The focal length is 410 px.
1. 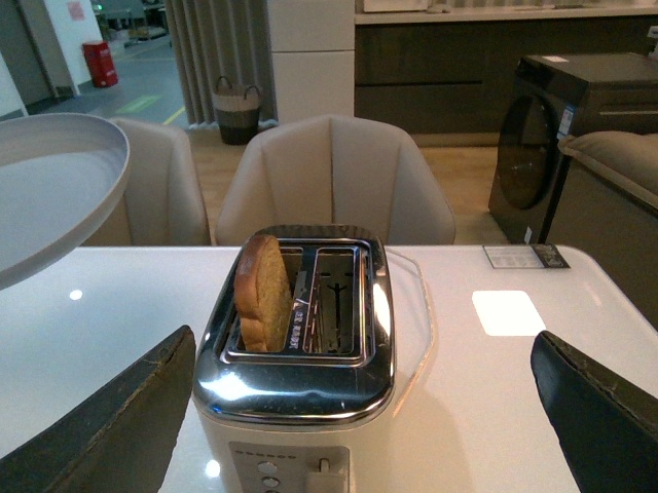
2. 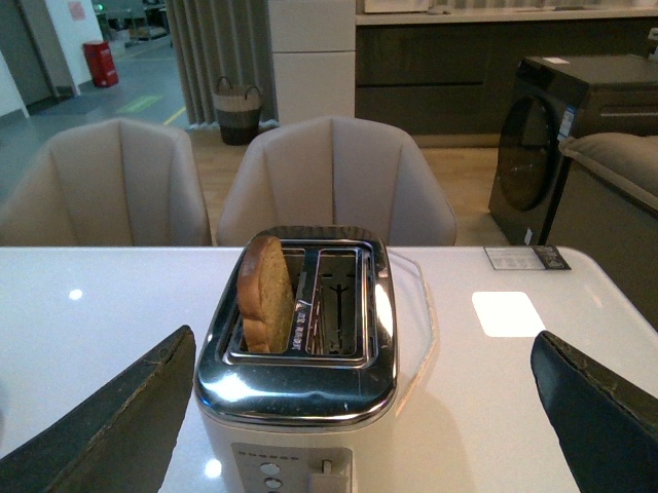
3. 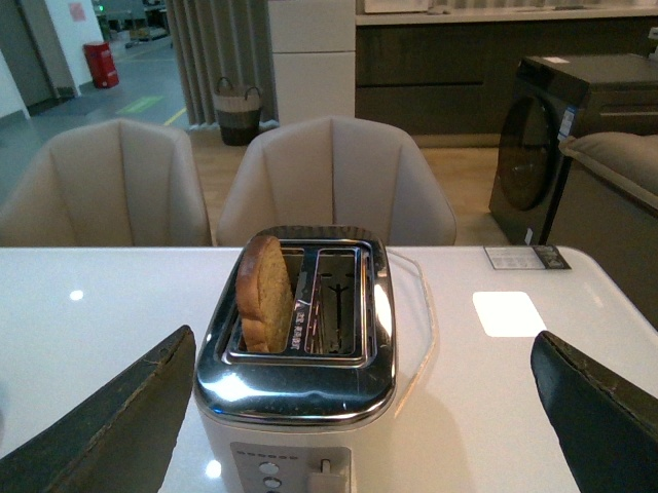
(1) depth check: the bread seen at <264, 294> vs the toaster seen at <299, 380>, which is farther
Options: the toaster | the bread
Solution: the bread
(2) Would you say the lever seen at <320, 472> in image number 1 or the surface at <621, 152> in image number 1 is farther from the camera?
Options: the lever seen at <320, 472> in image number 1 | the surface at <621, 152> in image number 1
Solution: the surface at <621, 152> in image number 1
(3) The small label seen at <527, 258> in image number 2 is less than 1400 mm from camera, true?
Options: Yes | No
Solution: Yes
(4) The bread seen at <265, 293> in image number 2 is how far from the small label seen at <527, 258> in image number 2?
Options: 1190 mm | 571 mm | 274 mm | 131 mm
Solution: 571 mm
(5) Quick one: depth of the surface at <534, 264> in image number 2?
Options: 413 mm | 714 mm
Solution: 714 mm
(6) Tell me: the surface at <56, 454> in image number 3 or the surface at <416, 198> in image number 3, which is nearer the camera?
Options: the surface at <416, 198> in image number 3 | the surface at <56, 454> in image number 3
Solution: the surface at <56, 454> in image number 3
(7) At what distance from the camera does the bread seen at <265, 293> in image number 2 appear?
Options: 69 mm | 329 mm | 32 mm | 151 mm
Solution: 329 mm
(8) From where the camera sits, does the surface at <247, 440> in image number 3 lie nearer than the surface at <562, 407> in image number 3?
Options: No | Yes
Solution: No
